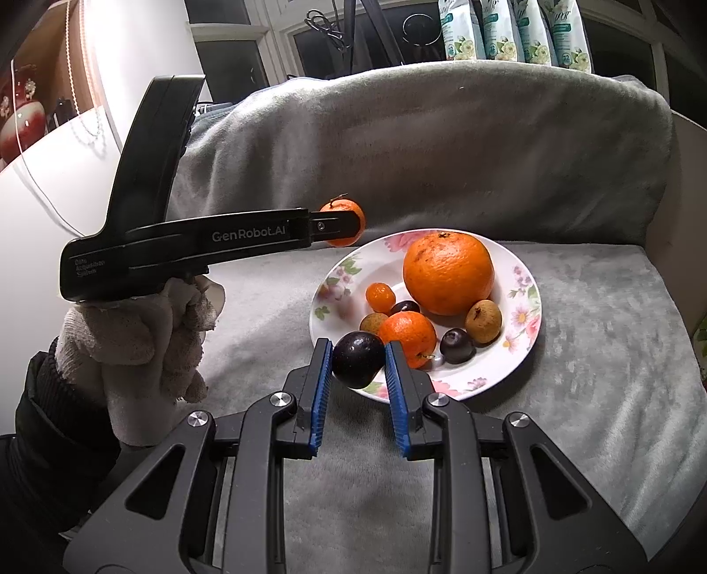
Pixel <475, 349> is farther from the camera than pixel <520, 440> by 4.8 inches.
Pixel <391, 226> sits 12.4 inches from the camera.
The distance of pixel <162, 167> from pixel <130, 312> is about 2.6 inches.
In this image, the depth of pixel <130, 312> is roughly 3.6 inches.
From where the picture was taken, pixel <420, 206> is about 11.3 inches away.
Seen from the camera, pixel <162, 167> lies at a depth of 3.5 inches.
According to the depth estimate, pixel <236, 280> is 13.2 inches from the camera.
